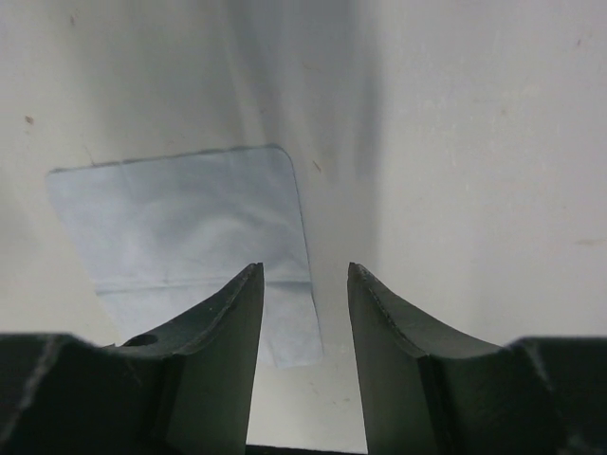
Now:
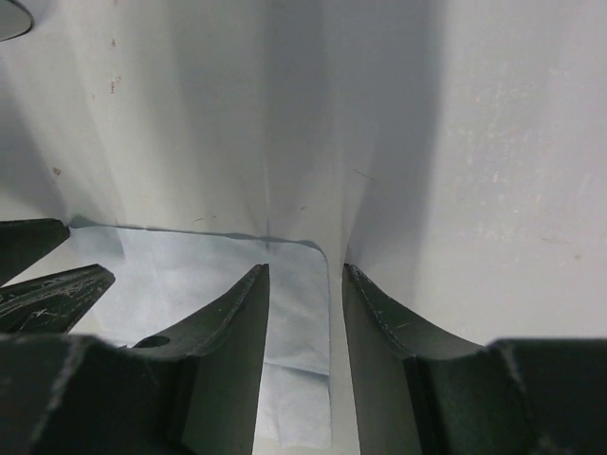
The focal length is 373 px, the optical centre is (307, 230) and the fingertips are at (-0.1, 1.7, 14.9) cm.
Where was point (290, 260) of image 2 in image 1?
[259, 166]
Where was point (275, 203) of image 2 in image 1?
[238, 111]
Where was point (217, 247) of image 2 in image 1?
[191, 168]
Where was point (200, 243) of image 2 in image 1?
[174, 166]
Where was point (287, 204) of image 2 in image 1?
[249, 110]
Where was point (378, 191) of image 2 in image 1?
[327, 84]
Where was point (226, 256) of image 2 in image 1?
[199, 175]
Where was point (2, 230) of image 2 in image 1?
out of view
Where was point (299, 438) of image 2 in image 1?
[293, 357]
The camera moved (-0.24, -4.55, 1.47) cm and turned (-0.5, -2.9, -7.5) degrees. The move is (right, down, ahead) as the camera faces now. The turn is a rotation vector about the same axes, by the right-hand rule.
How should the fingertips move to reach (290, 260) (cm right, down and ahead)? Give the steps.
Match in image 1: (259, 166)
Lens distortion: small
Without the rotation = (259, 166) rotated by (0.5, 2.9, 7.5) degrees = (287, 158)
Shift in y = 158 − 260 = -102 px
Pixels from centre = 158 − 230 = -72 px
Depth = (focal length × move down − pixels from centre × move ahead) / shift = (373 × (-4.55) − (-72) × 1.47) / (-102) = (-1697.15 − (-105.84)) / (-102) = -1591.31 / (-102) = 15.6 cm
Right of the camera = (x − centre x) × depth / focal length = (290 − 307) × 15.6 / 373 = -0.7 cm
Down from the camera = (y − centre y) × depth / focal length = (260 − 230) × 15.6 / 373 = 1.3 cm
Offset = (right, down, depth) − fingertips = (-0.7, 1.3, 15.6) − (-0.1, 1.7, 14.9) = (-0.6, -0.4, 0.7) cm
Would closing now pinch that exact spot? maybe
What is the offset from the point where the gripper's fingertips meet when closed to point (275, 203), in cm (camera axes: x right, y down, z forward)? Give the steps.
Match in image 1: (238, 111)
Lens distortion: small
Without the rotation = (238, 111) rotated by (0.5, 2.9, 7.5) degrees = (273, 102)
Shift in y = 102 − 203 = -101 px
Pixels from centre = 102 − 230 = -128 px
Depth = (focal length × move down − pixels from centre × move ahead) / shift = (373 × (-4.55) − (-128) × 1.47) / (-101) = (-1697.15 − (-188.16)) / (-101) = -1508.99 / (-101) = 14.9 cm
Right of the camera = (x − centre x) × depth / focal length = (275 − 307) × 14.9 / 373 = -1.3 cm
Down from the camera = (y − centre y) × depth / focal length = (203 − 230) × 14.9 / 373 = -1.1 cm
Offset = (right, down, depth) − fingertips = (-1.3, -1.1, 14.9) − (-0.1, 1.7, 14.9) = (-1.2, -2.8, 0.0) cm
Would closing now pinch that exact spot? no
